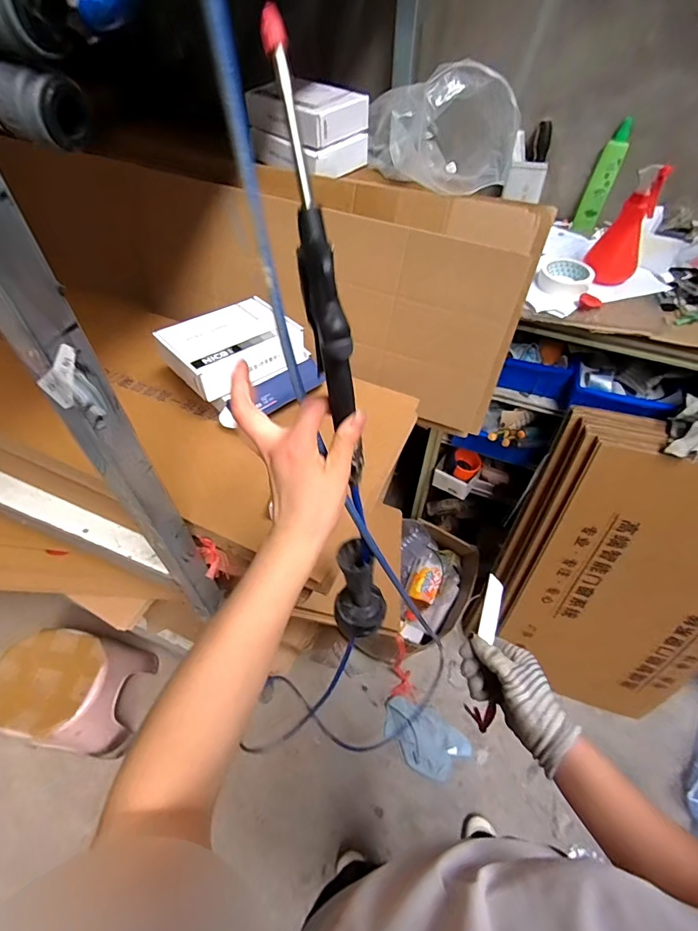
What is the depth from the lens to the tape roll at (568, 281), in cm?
83.9
